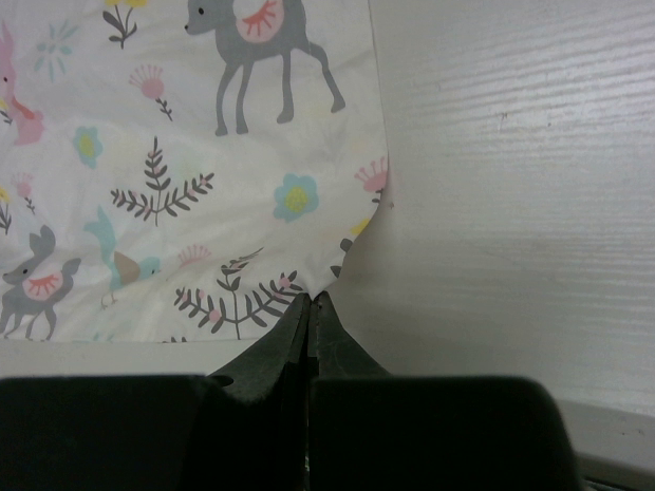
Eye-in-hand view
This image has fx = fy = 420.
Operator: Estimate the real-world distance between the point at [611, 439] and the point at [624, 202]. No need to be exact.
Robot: About 0.09 metres apart.
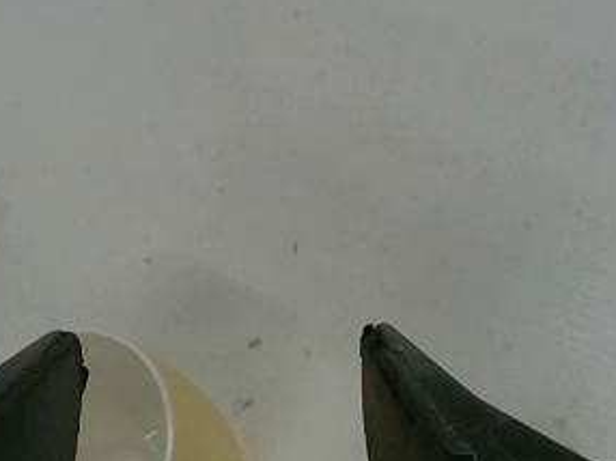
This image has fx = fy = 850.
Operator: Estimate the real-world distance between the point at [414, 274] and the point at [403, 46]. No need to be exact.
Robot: About 0.11 metres apart.
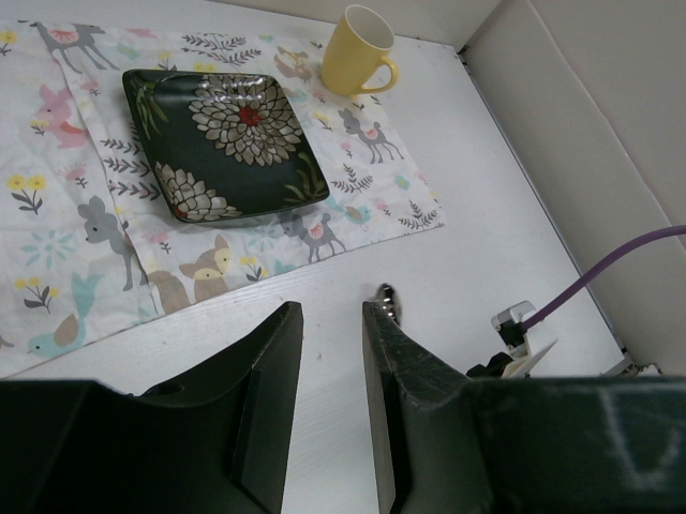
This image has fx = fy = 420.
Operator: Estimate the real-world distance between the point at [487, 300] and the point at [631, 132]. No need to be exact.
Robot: About 0.40 metres apart.
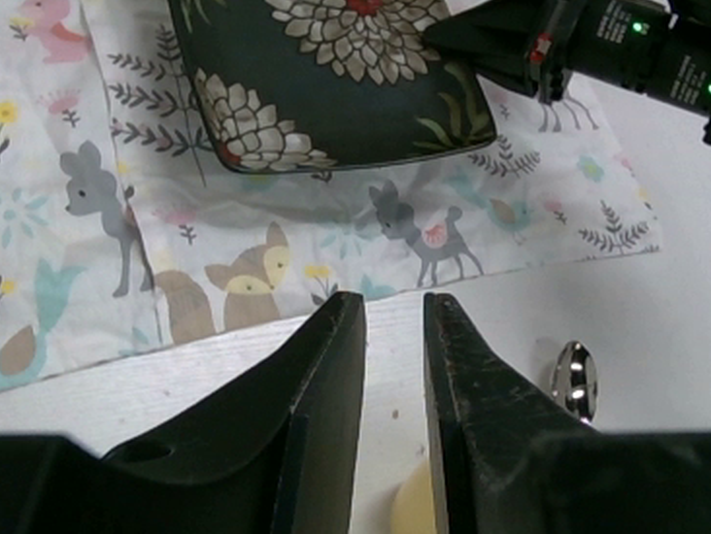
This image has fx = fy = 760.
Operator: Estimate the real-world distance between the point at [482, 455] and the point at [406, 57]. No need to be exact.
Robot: About 0.47 metres apart.
